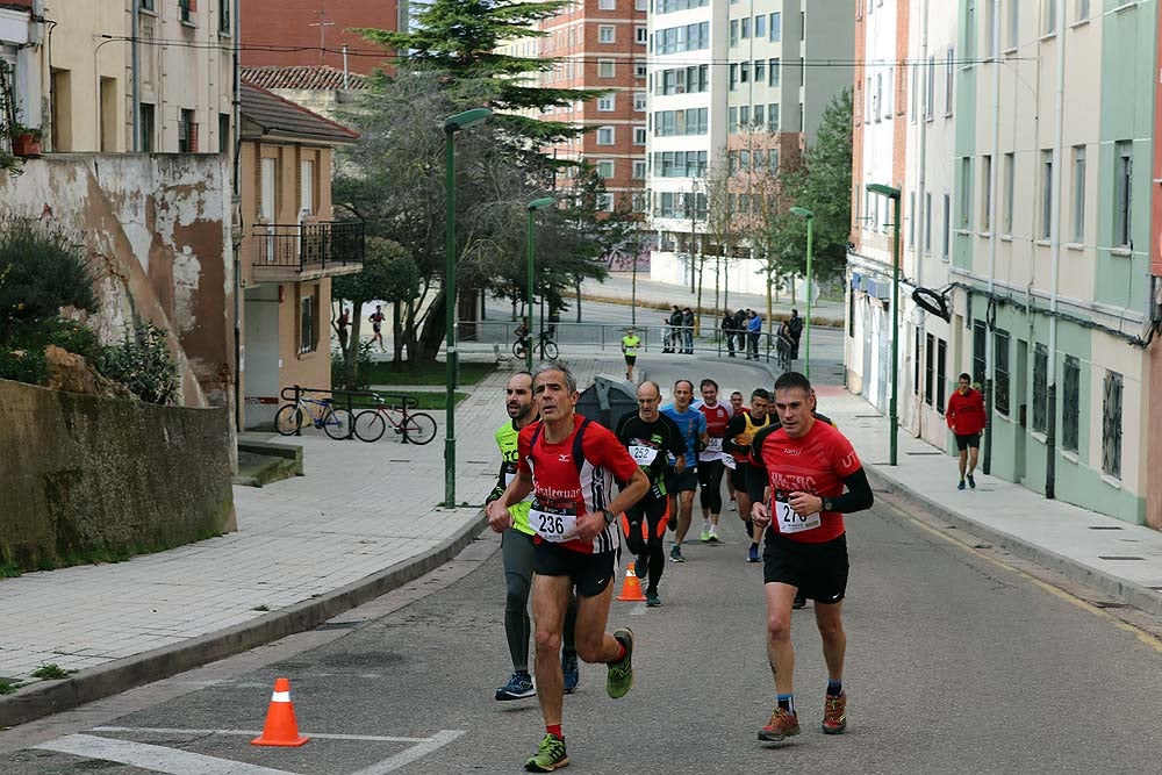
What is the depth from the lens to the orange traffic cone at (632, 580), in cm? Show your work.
Edges: (631, 562), (631, 602)
Real size across the line of sight ≈ 33.7 cm
Size in pixels = 602 − 562 = 40 px
Focal length ≈ 1730 px
Depth = focal length × real size ÷ size in pixels = 1730 × 33.7 ÷ 40 = 1457.5 cm
